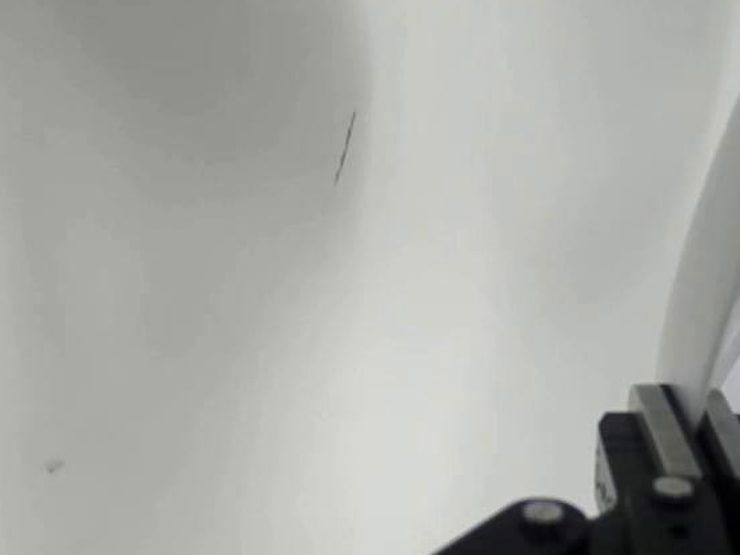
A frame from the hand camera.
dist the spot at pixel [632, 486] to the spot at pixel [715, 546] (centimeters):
2.4
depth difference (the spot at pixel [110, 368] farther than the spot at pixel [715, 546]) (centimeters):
13.8
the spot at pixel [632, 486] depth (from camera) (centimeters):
13.3
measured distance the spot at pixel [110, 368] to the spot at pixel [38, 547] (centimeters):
4.6
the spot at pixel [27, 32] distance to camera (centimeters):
21.4
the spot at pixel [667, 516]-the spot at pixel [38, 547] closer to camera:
spot at pixel [667, 516]
